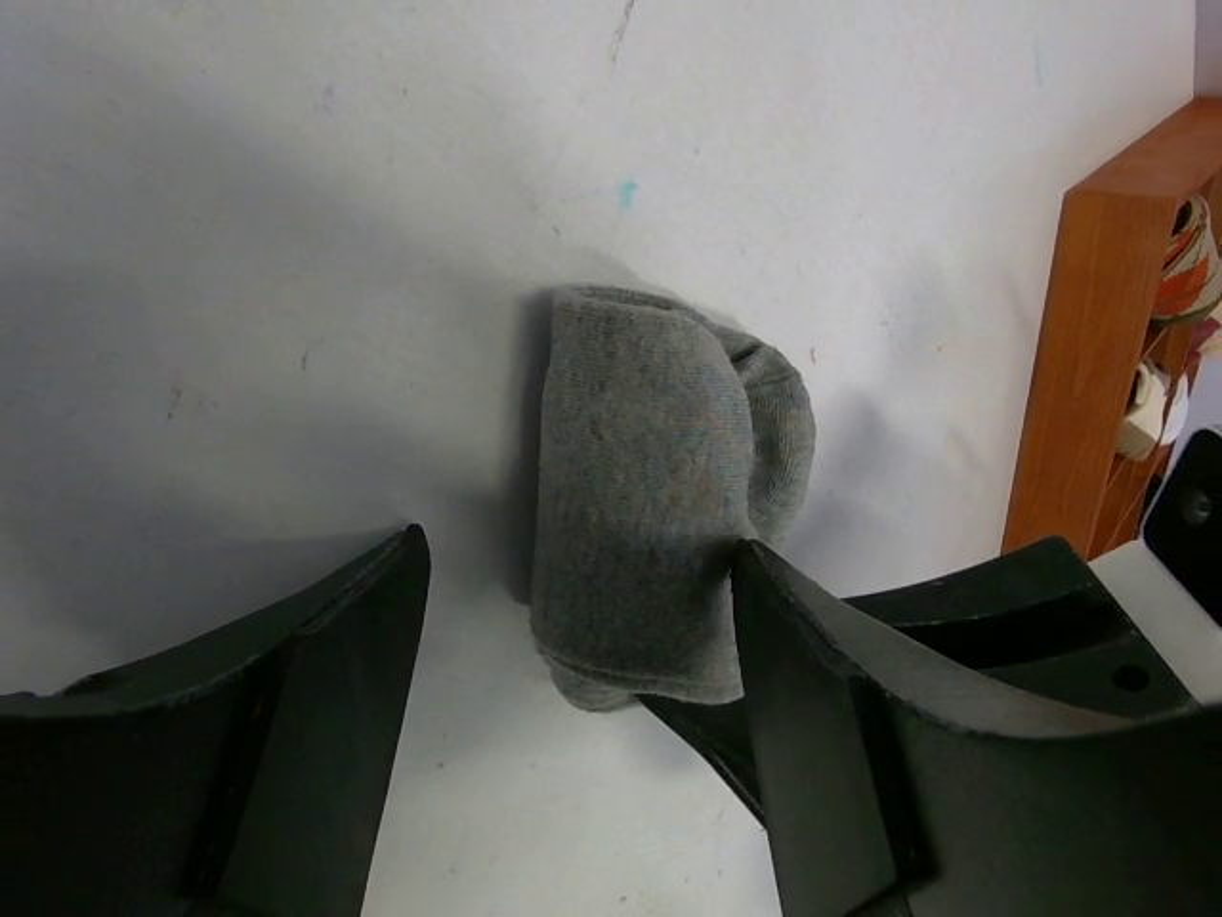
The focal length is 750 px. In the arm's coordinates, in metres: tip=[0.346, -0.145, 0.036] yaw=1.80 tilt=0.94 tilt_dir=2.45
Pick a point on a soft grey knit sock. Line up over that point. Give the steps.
Soft grey knit sock: pixel (676, 449)
Going straight down, the gripper lands at: (557, 542)
Gap right in the image ~ 0.019 m
Gap up in the image ~ 0.019 m
Image right, in the arm's axes = (cos(yaw), sin(yaw)) = (cos(1.80), sin(1.80)) = (-0.227, 0.974)
Image up, in the arm's axes = (-sin(yaw), cos(yaw)) = (-0.974, -0.227)
Move = gap right * image right + gap up * image up = 0.019 * (-0.227, 0.974) + 0.019 * (-0.974, -0.227) = (-0.023, 0.014) m
Target = tip + move = (0.346, -0.145) + (-0.023, 0.014) = (0.323, -0.131) m
Length of the move = sqrt((-0.023)**2 + 0.014**2) = 0.027 m
Lined up to begin with (within 0.02 m)? 0.027 >= 0.02, so no
